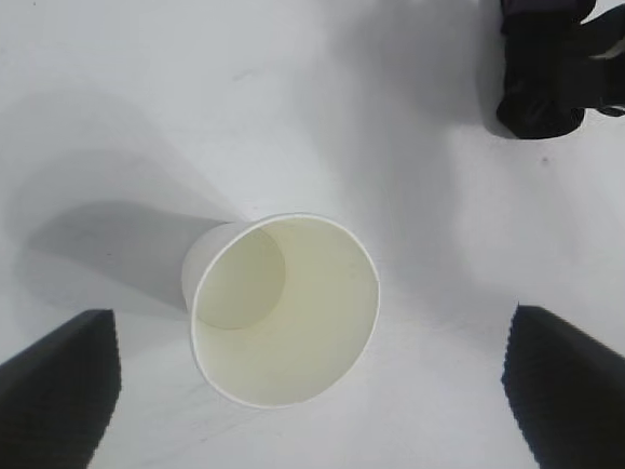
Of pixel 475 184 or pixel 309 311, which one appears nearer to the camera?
pixel 309 311

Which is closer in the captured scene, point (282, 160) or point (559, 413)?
point (559, 413)

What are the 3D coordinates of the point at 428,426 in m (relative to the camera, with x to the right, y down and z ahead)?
(0.065, 0.107, 0.316)

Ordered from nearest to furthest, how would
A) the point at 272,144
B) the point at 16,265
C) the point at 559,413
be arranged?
the point at 559,413 < the point at 16,265 < the point at 272,144

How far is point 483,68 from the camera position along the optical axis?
30.9 centimetres

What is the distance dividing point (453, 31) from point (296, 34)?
0.093 m

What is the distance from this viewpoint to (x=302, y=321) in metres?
0.249

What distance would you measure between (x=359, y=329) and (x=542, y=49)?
0.178m

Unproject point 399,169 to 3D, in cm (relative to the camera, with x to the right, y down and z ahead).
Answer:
(4.6, -3.5, 29.4)

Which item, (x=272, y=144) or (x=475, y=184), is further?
(x=475, y=184)

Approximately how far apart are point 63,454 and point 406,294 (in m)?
0.223

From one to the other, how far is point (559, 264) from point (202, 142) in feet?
0.762

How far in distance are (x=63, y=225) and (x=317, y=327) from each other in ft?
0.370

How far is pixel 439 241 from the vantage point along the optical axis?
1.012ft

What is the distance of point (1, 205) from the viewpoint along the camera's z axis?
0.723ft

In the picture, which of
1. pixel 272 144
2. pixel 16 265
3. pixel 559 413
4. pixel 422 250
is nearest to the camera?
pixel 559 413

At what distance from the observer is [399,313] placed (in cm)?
30.2

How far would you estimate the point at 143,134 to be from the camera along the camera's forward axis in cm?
23.9

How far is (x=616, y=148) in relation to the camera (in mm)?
358

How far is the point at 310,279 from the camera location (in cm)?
25.5

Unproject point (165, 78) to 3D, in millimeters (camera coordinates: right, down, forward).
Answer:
(-63, -68, 241)

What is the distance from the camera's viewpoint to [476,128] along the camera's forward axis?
0.311 metres

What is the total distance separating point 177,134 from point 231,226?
0.048 metres
